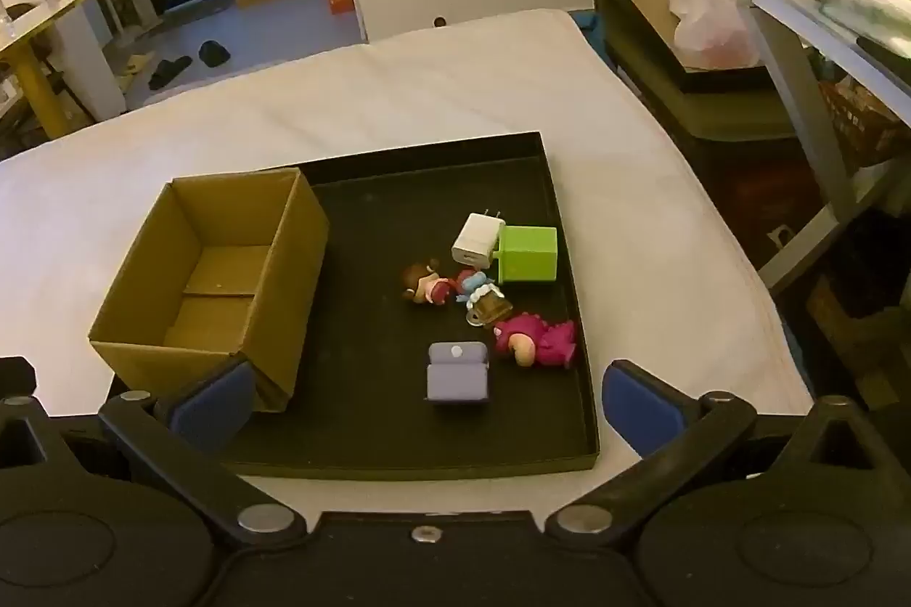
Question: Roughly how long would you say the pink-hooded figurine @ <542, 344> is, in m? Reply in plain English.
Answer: Tip to tip, the pink-hooded figurine @ <542, 344> measures about 0.060 meters.

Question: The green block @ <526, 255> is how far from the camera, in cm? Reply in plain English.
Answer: From the lens, the green block @ <526, 255> is about 43.1 centimeters away.

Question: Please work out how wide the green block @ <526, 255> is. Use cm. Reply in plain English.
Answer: The breadth of the green block @ <526, 255> is about 5.1 centimeters.

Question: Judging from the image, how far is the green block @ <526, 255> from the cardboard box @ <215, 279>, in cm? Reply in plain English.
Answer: Going straight from the green block @ <526, 255> to the cardboard box @ <215, 279> covers 30.5 centimeters.

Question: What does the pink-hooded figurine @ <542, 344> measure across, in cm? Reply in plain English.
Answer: The pink-hooded figurine @ <542, 344> is roughly 3.8 centimeters across.

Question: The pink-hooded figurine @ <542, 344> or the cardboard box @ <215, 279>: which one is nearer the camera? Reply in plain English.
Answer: Between the pink-hooded figurine @ <542, 344> and the cardboard box @ <215, 279>, the one closer to the camera is the pink-hooded figurine.

